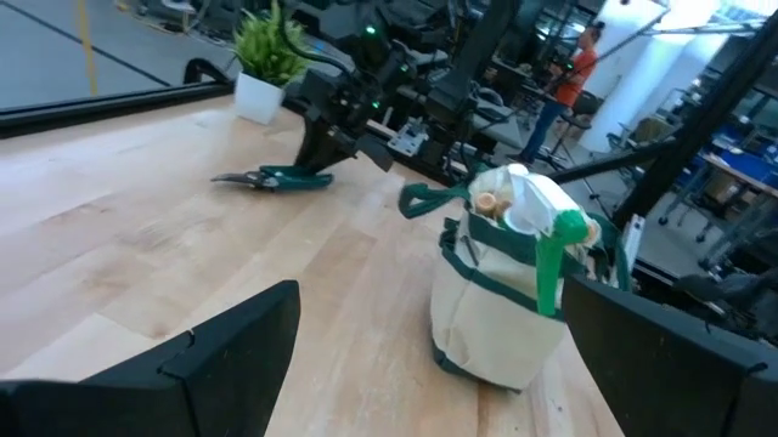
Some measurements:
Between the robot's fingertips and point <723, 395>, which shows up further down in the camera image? Point <723, 395>.
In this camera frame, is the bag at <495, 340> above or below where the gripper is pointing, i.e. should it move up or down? Down.
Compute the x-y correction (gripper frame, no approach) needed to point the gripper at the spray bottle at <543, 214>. 8.1 centimeters right, 2.1 centimeters down.
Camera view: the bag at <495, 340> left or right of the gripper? Right.
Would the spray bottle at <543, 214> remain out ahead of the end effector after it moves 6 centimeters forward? Yes.
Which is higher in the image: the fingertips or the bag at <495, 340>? The fingertips.
